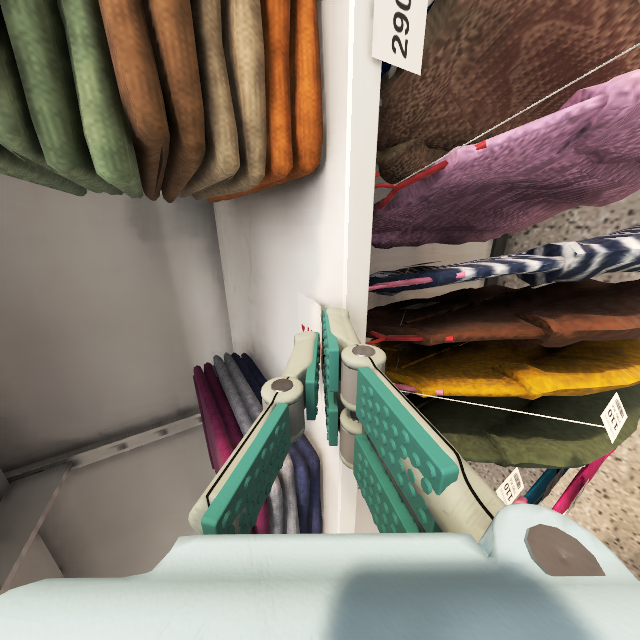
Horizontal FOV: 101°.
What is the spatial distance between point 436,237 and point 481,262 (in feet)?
0.73

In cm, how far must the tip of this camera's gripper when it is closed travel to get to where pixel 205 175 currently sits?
10.8

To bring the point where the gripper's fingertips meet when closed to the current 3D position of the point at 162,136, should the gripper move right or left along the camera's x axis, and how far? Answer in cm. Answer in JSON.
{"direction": "left", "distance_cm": 5.8}

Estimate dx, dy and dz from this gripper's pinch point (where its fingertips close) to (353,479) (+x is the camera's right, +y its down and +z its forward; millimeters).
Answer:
(24, 99, 68)

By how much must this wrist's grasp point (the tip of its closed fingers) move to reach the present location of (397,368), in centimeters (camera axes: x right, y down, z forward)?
(9.7, 4.1, 20.3)

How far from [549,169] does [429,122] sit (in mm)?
133

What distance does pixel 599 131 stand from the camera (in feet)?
0.61

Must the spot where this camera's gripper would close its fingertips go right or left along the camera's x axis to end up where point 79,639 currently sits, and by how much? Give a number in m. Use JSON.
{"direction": "left", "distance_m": 0.024}

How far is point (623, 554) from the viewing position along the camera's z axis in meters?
0.72

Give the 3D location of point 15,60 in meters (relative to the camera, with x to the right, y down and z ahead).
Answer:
(-0.097, -0.083, 0.084)

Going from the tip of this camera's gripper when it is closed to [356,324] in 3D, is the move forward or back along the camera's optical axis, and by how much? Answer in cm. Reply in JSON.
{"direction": "forward", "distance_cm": 2.2}

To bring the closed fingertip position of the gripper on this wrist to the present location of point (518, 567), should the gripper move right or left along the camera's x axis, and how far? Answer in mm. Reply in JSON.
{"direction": "right", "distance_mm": 24}

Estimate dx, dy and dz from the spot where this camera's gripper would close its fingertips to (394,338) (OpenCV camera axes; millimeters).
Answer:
(79, 0, 152)

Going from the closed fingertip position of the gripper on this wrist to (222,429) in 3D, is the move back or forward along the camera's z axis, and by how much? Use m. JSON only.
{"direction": "forward", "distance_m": 0.098}

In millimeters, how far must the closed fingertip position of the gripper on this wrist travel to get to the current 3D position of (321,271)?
55

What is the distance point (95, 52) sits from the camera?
8.6cm

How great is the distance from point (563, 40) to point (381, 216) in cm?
21.6

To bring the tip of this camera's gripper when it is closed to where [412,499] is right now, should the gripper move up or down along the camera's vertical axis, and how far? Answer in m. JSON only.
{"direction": "down", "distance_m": 0.019}

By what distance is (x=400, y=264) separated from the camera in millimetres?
623

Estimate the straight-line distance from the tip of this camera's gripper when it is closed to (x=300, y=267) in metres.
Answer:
0.07
